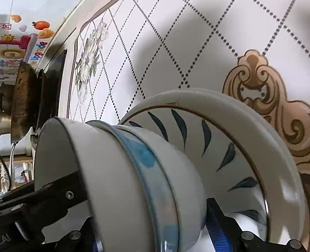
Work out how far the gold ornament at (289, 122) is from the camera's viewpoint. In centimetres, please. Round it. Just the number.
10
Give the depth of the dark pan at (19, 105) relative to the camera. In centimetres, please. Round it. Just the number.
41
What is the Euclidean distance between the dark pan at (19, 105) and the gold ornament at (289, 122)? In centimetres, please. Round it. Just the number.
59
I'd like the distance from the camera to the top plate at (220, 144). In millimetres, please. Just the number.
106
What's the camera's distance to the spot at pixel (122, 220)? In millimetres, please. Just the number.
58
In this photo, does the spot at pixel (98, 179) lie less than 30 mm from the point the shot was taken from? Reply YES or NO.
NO
